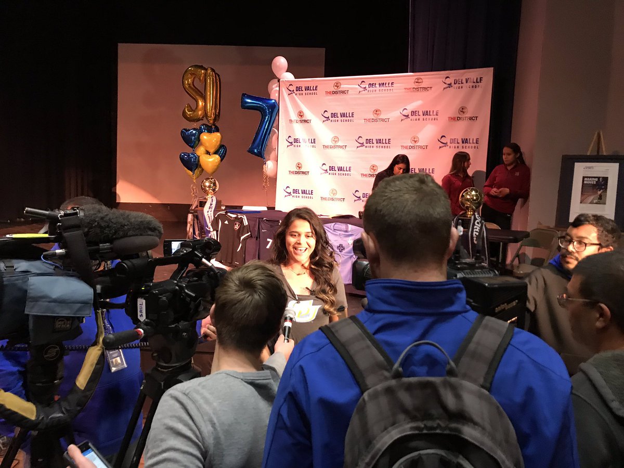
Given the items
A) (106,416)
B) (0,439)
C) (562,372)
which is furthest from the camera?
(0,439)

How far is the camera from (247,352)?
3.41ft

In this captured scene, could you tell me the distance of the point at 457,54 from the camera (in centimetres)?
520

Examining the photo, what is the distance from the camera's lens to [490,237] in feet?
10.4

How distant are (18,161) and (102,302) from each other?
285 inches

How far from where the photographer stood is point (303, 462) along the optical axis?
694mm

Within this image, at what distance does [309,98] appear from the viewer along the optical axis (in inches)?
218

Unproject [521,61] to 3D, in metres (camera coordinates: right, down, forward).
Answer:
(2.05, -1.69, 4.75)

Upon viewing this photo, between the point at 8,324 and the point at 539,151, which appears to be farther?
the point at 539,151

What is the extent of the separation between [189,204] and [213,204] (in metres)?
2.68

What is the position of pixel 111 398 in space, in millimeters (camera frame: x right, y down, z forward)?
(-625, 511, 1516)

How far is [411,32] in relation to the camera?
5785 millimetres

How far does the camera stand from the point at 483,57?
16.6 ft

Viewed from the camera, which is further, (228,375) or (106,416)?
(106,416)

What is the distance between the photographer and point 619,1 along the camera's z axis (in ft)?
12.9

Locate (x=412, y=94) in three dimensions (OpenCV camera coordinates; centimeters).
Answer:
(104, -144, 505)

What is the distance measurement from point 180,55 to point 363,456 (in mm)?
7920

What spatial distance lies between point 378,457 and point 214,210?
4984mm

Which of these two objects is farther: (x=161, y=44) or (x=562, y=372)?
(x=161, y=44)

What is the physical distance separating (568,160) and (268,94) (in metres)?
5.20

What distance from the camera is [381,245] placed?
73cm

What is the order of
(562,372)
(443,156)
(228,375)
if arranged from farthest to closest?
(443,156)
(228,375)
(562,372)

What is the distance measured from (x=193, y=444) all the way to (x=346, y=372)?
0.38 metres
